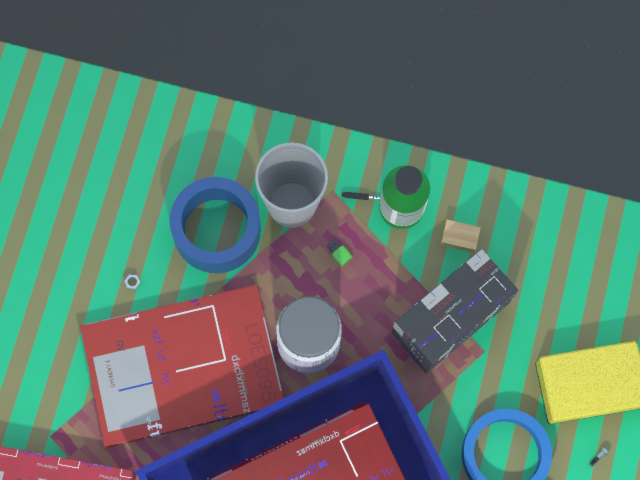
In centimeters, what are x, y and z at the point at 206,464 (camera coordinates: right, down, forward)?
(-12.8, 25.3, 159.1)

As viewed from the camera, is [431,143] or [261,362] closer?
[261,362]

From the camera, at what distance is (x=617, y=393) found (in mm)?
1585

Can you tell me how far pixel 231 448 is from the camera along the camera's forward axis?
1596mm

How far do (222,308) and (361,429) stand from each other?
0.23m

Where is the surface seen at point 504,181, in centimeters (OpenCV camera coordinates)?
(22.0, -7.0, 168.3)

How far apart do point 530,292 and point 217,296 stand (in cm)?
36.5

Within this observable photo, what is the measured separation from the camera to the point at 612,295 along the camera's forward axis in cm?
165.0

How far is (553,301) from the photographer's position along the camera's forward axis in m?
1.65

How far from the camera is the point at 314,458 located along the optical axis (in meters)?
1.51

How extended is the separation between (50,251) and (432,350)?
0.46 m

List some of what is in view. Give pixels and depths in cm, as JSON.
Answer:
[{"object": "cup", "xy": [291, 182], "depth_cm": 167.2}]

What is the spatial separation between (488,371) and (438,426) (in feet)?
0.28

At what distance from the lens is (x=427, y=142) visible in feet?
8.42

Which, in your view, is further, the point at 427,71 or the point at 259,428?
the point at 427,71

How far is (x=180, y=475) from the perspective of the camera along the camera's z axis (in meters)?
1.59

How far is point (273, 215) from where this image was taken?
5.332 feet

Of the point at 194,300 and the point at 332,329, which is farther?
the point at 194,300
